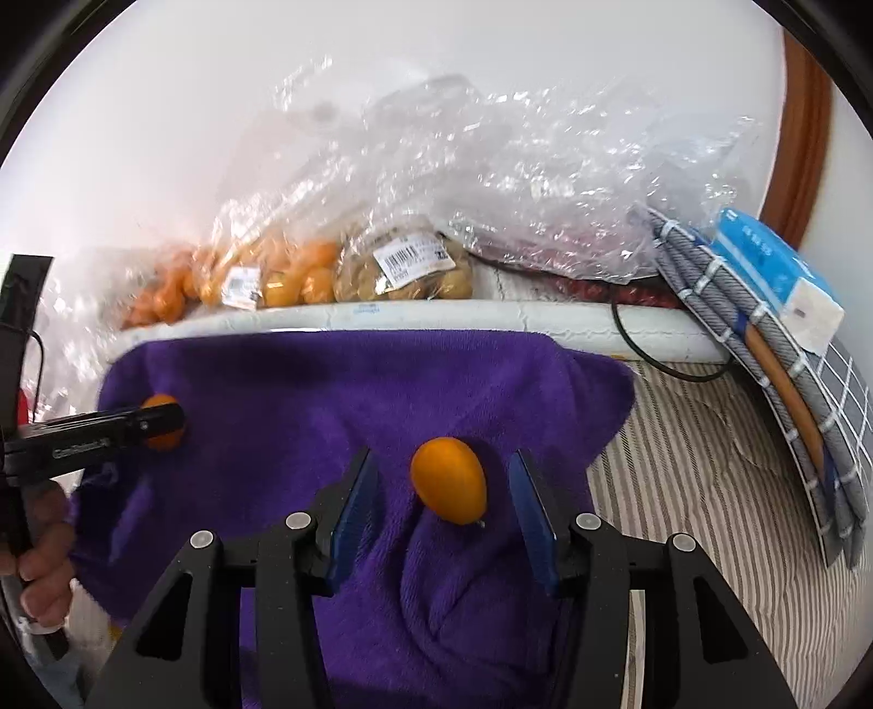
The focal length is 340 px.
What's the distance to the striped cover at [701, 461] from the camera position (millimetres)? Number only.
159
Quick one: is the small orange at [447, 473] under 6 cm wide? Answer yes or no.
Yes.
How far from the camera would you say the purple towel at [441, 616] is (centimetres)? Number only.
11.9
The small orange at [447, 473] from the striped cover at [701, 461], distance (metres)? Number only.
0.163
